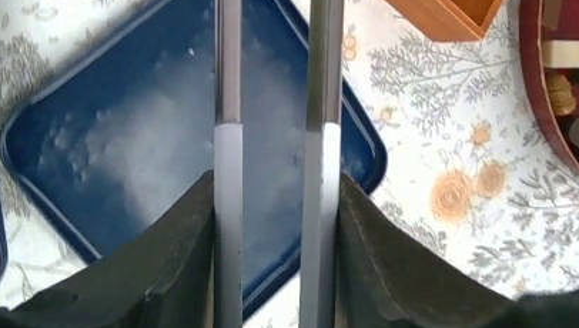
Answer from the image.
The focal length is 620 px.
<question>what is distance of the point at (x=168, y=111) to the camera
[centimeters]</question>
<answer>About 35.5cm</answer>
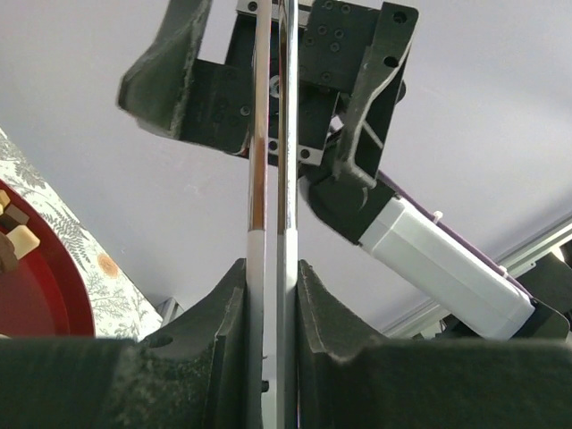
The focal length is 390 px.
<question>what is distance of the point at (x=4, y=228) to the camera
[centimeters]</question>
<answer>About 40.2cm</answer>
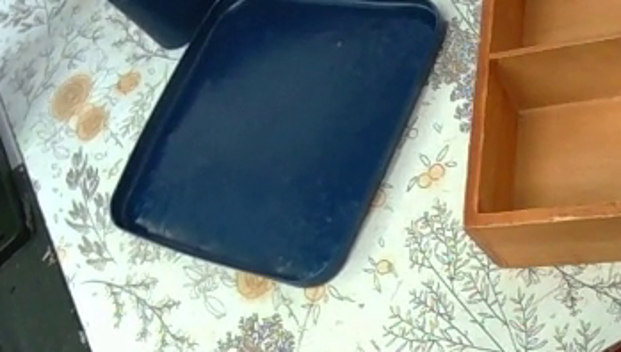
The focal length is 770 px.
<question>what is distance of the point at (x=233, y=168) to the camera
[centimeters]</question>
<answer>About 49.4cm</answer>
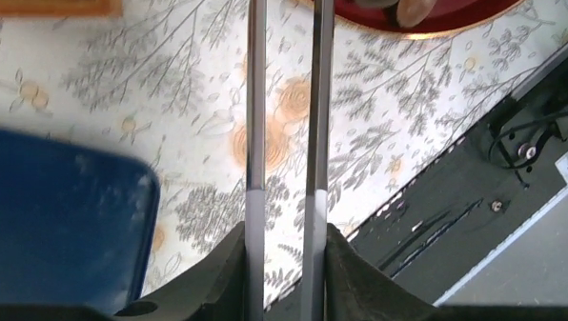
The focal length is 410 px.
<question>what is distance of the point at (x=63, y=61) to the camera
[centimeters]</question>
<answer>About 24.6cm</answer>
